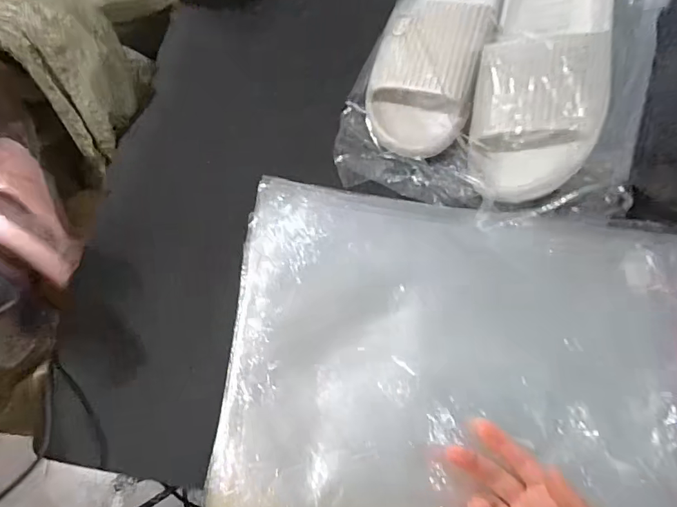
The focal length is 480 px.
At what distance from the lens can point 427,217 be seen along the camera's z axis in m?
0.453

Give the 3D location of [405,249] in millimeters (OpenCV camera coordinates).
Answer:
(56, -1, 438)

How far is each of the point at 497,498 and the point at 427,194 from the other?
0.275 metres

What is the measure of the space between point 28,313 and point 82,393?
0.265ft

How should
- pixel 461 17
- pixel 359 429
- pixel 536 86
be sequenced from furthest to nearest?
pixel 461 17, pixel 536 86, pixel 359 429

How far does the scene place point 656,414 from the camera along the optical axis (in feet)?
1.346

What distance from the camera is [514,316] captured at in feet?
1.411

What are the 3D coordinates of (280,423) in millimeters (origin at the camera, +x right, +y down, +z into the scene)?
(-47, 138, 372)

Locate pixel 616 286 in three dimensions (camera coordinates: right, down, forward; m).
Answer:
(0.228, 0.031, 0.443)

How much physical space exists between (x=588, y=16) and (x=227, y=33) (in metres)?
0.370

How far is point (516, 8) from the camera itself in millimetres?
530

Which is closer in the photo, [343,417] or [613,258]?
[343,417]

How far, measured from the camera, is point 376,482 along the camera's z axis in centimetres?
36.5

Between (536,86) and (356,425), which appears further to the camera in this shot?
(536,86)

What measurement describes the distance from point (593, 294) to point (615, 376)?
0.221 feet

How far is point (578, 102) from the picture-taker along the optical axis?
1.350 feet

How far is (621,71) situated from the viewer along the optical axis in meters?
0.489

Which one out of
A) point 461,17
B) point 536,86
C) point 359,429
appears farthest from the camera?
point 461,17

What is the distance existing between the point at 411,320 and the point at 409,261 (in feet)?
0.171

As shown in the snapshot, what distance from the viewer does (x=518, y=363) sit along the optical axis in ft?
1.374

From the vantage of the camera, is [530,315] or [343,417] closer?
[343,417]

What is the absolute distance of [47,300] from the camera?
1.212 feet

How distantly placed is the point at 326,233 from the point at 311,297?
0.057m
